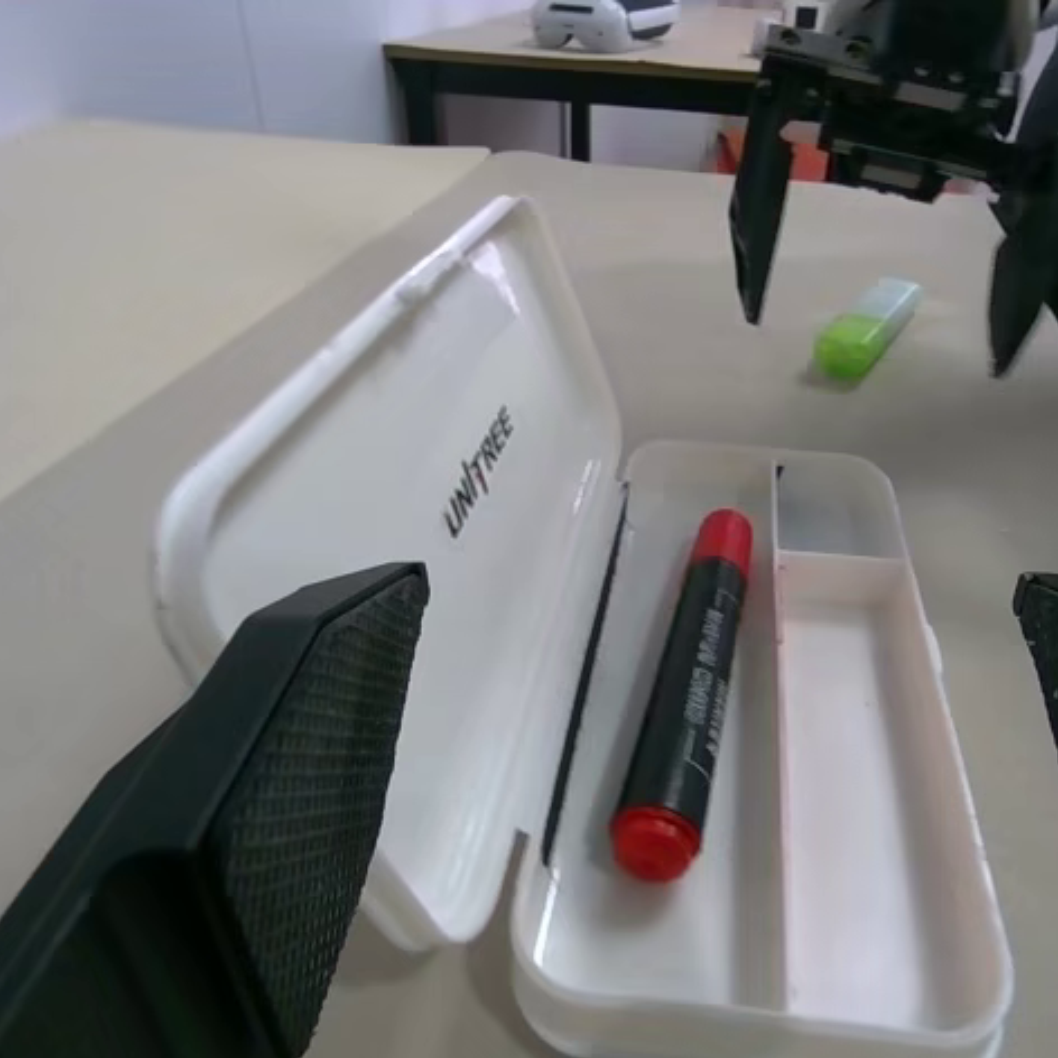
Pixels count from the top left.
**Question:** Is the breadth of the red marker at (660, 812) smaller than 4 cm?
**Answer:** yep

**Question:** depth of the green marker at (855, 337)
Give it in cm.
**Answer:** Seen from the camera, the green marker at (855, 337) lies at a depth of 39.7 cm.

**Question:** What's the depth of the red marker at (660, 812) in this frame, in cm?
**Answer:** From the lens, the red marker at (660, 812) is about 17.5 cm away.

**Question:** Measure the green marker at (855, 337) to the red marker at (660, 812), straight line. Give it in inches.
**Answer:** A string stretched from the green marker at (855, 337) to the red marker at (660, 812) would measure 11.0 in.

